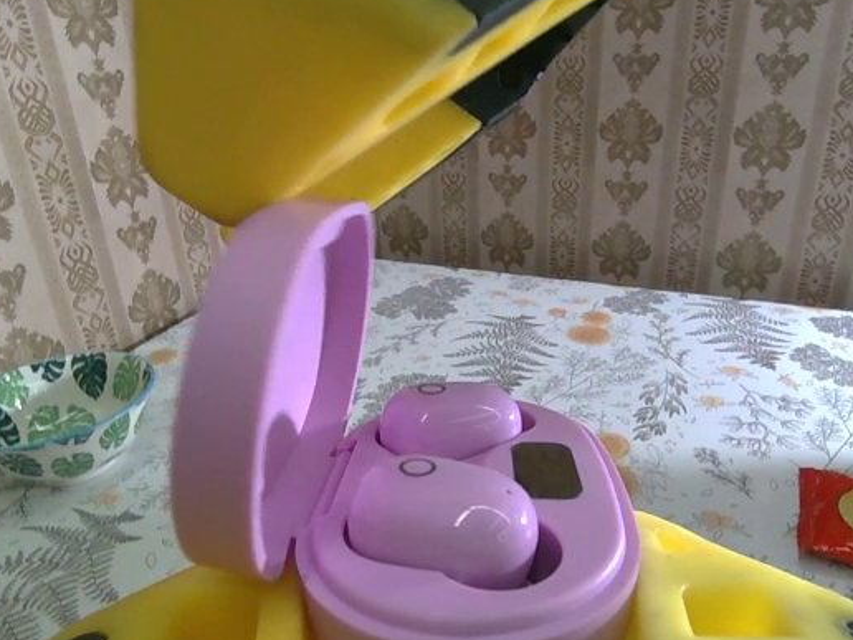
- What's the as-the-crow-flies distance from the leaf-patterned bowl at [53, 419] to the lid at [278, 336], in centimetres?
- 49.5 centimetres or so.
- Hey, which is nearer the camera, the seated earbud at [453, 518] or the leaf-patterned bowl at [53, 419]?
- The seated earbud is in front.
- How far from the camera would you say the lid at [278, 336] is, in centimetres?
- Its depth is about 5.8 centimetres.
